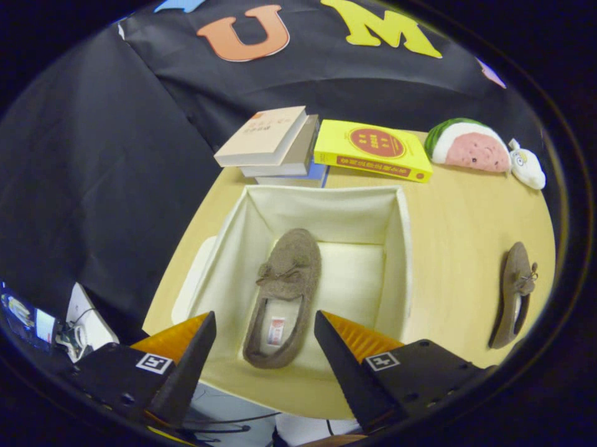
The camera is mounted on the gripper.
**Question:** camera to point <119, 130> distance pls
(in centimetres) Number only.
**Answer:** 45.3

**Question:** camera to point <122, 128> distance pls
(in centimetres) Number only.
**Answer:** 45.9

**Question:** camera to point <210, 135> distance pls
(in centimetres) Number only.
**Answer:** 78.7

